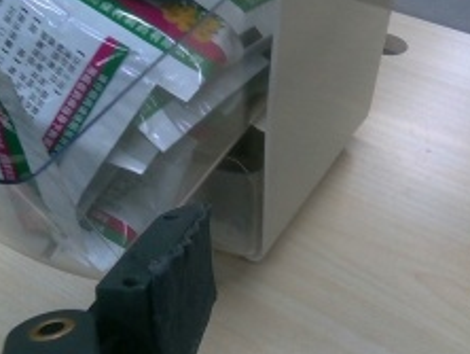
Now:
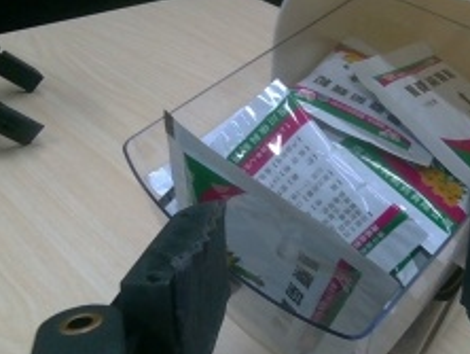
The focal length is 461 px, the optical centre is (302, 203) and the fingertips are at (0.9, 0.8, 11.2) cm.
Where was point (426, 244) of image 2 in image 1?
[169, 86]
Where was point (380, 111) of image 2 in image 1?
out of view
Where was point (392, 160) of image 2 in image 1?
out of view
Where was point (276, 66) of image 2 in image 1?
out of view
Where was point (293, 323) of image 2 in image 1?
out of view
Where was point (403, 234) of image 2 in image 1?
[133, 74]
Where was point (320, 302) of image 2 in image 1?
out of view
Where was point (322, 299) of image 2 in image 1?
out of view
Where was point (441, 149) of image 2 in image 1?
out of view
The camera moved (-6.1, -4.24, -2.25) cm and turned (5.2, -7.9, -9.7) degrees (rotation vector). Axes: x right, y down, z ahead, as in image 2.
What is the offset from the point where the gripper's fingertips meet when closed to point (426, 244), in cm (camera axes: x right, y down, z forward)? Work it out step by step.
Match in image 1: (169, 86)
Lens distortion: small
With the camera's turn undone = (169, 86) rotated by (-5.2, 7.9, 9.7) degrees = (254, 118)
Shift in x = 254 - 426 = -172 px
Pixels from centre = 254 - 302 = -48 px
Depth = (focal length × move right - pixels from centre × move ahead) / shift = (461 × (-6.1) - (-48) × (-2.25)) / (-172) = (-2812.1 - 108) / (-172) = -2920.1 / (-172) = 17.0 cm
Right of the camera = (x - centre x) × depth / focal length = (426 - 302) × 17.0 / 461 = 4.6 cm
Down from the camera = (y - centre y) × depth / focal length = (244 - 203) × 17.0 / 461 = 1.5 cm
Offset = (right, down, depth) - fingertips = (4.6, 1.5, 17.0) - (0.9, 0.8, 11.2) = (3.7, 0.7, 5.8) cm
Between the fingers? no
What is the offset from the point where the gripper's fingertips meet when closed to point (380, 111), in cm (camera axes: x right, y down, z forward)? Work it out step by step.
Match in image 1: out of view, so can't triangulate
Estimated depth ≈ 19.7 cm
Right of the camera = (x - centre x) × depth / focal length = (380 - 302) × 19.7 / 461 = 3.3 cm
Down from the camera = (y - centre y) × depth / focal length = (111 - 203) × 19.7 / 461 = -3.9 cm
Offset = (right, down, depth) - fingertips = (3.3, -3.9, 19.7) - (0.9, 0.8, 11.2) = (2.4, -4.7, 8.5) cm
Between the fingers? no
